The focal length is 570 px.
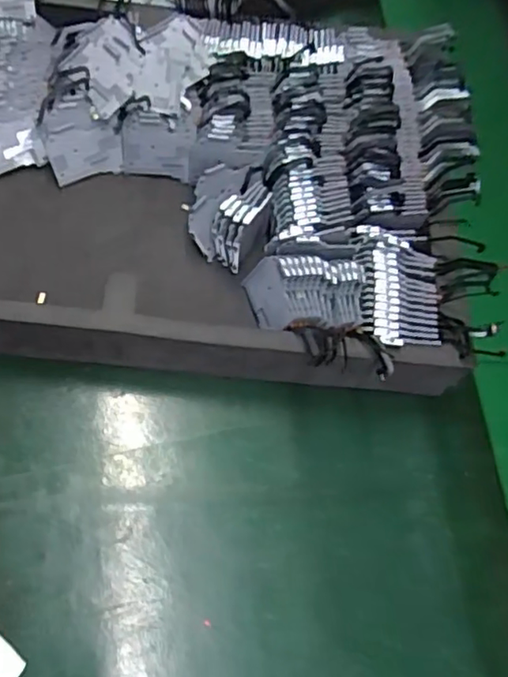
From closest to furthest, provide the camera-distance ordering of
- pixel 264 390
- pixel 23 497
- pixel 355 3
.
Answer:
pixel 23 497
pixel 264 390
pixel 355 3

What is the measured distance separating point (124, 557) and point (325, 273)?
20.9 cm

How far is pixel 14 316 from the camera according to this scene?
32.1cm

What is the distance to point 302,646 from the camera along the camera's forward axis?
11.73 inches

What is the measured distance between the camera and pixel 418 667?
0.31 metres

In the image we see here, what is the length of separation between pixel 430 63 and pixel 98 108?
246 millimetres

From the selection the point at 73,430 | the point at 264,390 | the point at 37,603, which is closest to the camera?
the point at 37,603

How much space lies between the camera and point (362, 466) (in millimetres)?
370

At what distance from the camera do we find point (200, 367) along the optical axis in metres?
0.37

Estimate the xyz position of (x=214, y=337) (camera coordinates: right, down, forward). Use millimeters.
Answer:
(-25, 2, 344)

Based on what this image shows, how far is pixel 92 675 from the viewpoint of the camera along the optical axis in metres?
0.26

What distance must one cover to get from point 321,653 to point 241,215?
0.866 ft

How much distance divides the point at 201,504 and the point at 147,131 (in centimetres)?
25.7

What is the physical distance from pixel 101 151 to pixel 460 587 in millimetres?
363

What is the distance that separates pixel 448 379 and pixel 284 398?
0.10 metres

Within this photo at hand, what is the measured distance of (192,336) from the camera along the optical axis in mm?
340

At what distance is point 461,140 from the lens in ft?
1.48

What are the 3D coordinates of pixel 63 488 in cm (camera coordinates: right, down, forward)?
(-11.1, 8.8, 31.3)

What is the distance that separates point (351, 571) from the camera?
0.33 m

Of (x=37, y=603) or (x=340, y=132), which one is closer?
(x=37, y=603)

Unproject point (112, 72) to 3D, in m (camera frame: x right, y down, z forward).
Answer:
(-0.100, -0.175, 0.418)

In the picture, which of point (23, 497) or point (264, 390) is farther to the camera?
point (264, 390)

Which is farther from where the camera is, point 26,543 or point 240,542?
point 240,542
